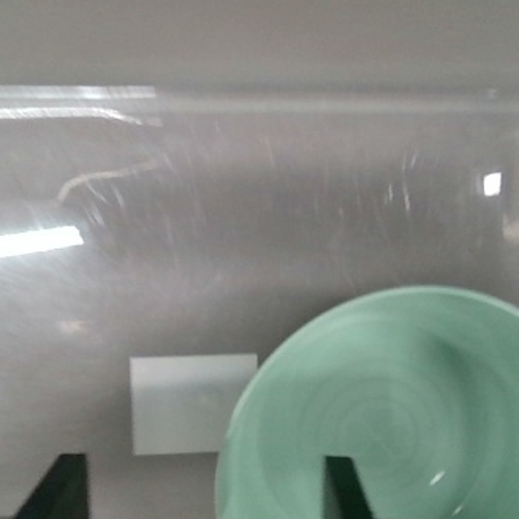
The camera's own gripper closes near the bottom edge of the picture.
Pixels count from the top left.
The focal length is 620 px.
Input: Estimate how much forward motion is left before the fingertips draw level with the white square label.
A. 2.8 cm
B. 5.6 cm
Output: B
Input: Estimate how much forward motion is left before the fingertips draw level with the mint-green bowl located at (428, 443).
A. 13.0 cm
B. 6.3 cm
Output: B
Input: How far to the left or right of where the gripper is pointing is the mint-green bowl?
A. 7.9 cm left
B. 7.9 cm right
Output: B
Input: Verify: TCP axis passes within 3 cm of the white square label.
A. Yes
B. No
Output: A
